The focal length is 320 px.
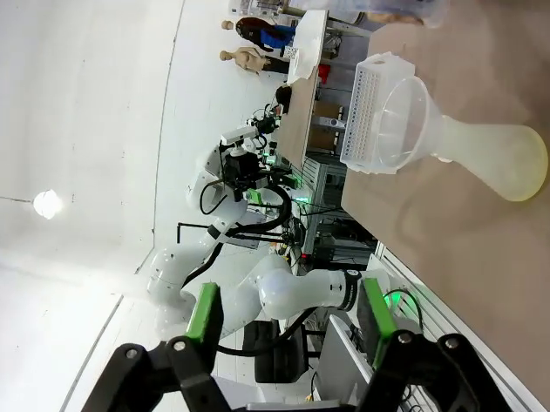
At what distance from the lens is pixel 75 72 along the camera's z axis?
11.191 ft

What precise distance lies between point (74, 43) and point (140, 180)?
2.206 metres

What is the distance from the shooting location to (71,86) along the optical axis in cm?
346.4

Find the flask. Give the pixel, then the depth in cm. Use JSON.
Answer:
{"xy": [494, 159], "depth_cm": 29.5}

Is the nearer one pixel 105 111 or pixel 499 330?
pixel 499 330

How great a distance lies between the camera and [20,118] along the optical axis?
133.51 inches

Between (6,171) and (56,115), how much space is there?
126.0 centimetres

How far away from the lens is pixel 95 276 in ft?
11.440

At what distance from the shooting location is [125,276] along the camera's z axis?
363.6 cm

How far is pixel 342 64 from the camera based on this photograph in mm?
2548

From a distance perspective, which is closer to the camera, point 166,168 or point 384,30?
point 384,30

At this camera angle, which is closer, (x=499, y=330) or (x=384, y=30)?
(x=499, y=330)

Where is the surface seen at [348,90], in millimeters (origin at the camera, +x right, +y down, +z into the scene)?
(744, -1183, 3013)

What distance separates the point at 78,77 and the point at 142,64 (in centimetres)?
96.8

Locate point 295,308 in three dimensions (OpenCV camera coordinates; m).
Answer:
(0.055, 0.272, 0.804)

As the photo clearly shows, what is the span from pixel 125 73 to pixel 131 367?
4326mm

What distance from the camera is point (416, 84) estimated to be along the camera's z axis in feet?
0.917

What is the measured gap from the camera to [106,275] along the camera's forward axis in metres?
3.571
